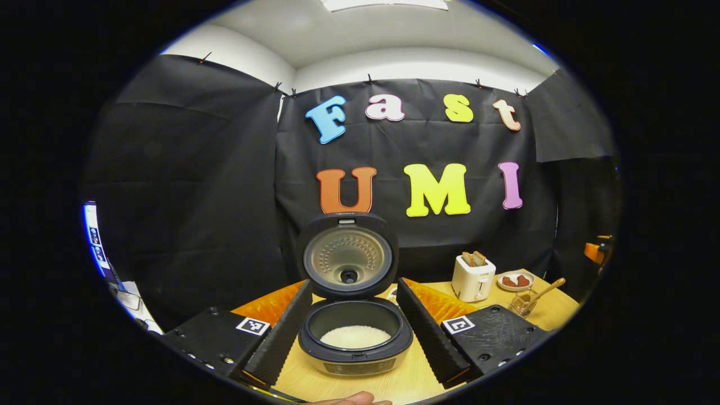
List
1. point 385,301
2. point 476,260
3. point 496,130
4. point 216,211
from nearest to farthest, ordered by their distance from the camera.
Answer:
1. point 385,301
2. point 476,260
3. point 216,211
4. point 496,130

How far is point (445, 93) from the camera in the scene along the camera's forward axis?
792 mm

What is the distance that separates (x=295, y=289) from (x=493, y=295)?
74.2cm

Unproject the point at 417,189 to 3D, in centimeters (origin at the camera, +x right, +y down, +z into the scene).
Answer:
(28.0, -8.5, 85.3)

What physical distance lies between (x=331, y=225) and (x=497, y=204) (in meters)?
0.871

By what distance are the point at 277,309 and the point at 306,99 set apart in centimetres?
124.4

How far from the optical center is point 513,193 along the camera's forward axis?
2.289ft

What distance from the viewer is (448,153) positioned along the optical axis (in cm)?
82.8

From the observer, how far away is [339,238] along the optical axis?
1.175 ft

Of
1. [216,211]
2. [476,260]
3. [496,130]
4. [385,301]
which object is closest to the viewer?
[385,301]

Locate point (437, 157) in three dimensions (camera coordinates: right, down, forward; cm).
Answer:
(39.9, -27.8, 84.1)

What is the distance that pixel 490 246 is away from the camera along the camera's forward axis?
0.755 metres

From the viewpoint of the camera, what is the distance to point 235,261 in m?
0.649

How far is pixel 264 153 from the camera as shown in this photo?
32.62 inches

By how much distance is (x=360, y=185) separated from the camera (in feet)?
2.910

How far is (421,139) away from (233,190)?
0.979 meters

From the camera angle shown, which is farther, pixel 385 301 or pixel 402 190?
pixel 402 190

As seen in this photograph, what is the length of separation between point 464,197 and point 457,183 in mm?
93

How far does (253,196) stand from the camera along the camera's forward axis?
772 mm

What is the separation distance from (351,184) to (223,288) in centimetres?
87.9

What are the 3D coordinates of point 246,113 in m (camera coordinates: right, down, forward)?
(-0.609, -0.554, 0.697)

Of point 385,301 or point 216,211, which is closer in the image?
point 385,301

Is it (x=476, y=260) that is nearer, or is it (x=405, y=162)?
(x=476, y=260)
